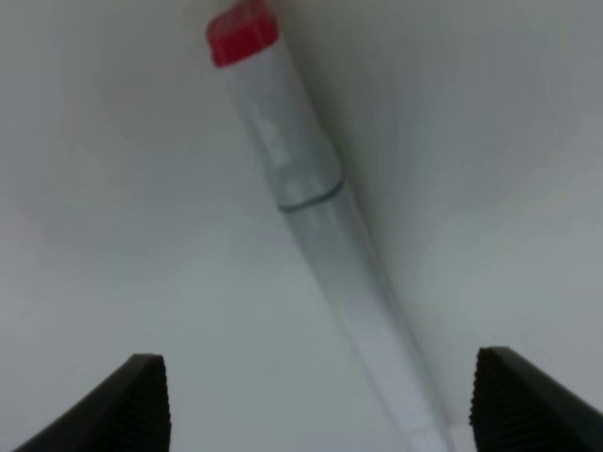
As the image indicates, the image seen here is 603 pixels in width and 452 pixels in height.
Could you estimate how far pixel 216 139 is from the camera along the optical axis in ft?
0.46

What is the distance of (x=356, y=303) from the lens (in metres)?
0.17

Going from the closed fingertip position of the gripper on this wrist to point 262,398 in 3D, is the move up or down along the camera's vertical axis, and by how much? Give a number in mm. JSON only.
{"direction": "down", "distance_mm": 30}

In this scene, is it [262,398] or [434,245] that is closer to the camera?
[434,245]

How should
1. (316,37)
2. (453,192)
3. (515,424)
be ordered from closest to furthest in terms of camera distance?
(515,424), (316,37), (453,192)

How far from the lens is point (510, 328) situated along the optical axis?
0.611 ft

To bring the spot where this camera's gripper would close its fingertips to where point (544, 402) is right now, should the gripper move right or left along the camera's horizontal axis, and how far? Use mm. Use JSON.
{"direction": "right", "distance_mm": 35}

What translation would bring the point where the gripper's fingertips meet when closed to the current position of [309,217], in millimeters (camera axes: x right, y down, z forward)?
(-3, -33, 26)

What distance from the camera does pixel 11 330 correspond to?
178mm

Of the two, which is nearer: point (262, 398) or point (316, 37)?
point (316, 37)

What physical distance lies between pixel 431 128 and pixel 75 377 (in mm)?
142

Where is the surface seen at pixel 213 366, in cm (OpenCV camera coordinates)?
(-3.1, 4.6, 19.2)

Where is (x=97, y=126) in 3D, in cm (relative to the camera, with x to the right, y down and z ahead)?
(-4.9, -2.4, 13.5)

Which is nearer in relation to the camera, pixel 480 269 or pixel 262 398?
pixel 480 269

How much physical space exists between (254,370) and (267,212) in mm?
67

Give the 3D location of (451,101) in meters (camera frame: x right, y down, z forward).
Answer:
(0.034, -0.030, 0.135)

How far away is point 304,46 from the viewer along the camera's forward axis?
125mm

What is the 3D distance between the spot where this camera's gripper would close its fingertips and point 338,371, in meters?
0.07

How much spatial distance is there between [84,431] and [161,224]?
2.91 inches

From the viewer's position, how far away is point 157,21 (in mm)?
121

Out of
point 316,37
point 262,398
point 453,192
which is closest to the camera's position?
point 316,37

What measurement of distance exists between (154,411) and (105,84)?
0.07 meters

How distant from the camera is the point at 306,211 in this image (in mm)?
149

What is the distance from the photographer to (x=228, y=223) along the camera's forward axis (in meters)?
0.15

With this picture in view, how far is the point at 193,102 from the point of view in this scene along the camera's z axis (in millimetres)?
132
